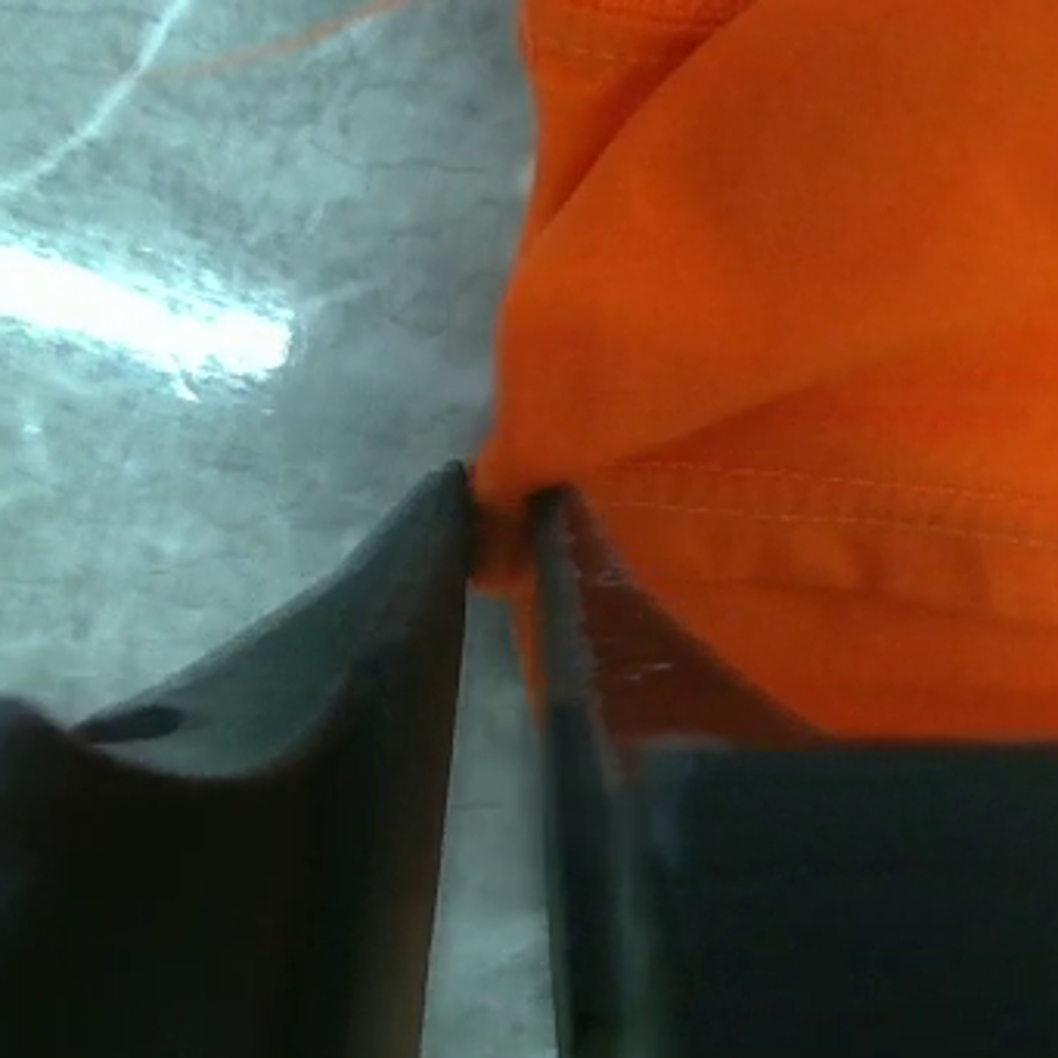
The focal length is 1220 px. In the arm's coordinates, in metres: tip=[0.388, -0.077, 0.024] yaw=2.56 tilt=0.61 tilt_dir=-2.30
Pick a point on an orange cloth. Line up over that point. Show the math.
Orange cloth: at (1025, 314)
Where the gripper would land: (499, 504)
Offset right in the image ≈ 0.063 m
Offset up in the image ≈ 0.025 m
Image right, in the arm's axes = (cos(yaw), sin(yaw)) = (cos(2.56), sin(2.56)) = (-0.836, 0.549)
Image up, in the arm's axes = (-sin(yaw), cos(yaw)) = (-0.549, -0.836)
Move = offset right × image right + offset up × image up = 0.063 × (-0.836, 0.549) + 0.025 × (-0.549, -0.836) = (-0.066, 0.014) m
Target = tip + move = (0.388, -0.077) + (-0.066, 0.014) = (0.322, -0.063) m
Distance to move = √((-0.066)² + 0.014²) = 0.067 m
Already lined up (within 0.02 m)? 0.067 ≥ 0.02, so no
